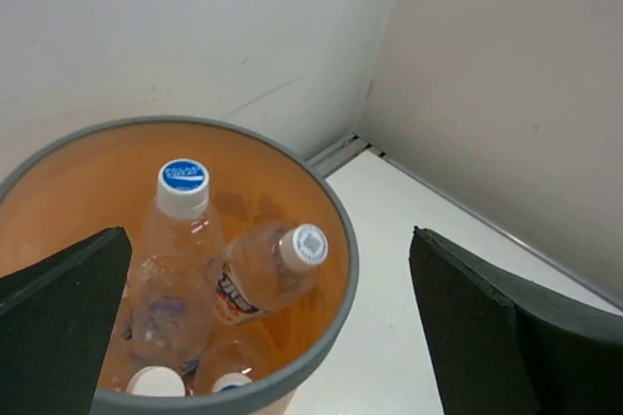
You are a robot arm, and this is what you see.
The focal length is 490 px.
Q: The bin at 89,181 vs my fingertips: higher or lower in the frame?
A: The bin at 89,181 is higher in the frame.
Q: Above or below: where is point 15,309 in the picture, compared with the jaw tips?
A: In the picture, point 15,309 is below the jaw tips.
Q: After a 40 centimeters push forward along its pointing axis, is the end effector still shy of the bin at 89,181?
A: No
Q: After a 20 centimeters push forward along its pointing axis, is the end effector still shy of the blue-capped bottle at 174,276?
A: No
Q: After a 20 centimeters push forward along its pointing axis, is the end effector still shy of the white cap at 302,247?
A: No
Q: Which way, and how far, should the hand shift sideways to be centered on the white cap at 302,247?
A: Probably 1.8 centimeters to the right.
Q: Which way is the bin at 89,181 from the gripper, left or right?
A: For the bin at 89,181, it's left.
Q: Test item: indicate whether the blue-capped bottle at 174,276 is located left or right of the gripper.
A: Easy: left.
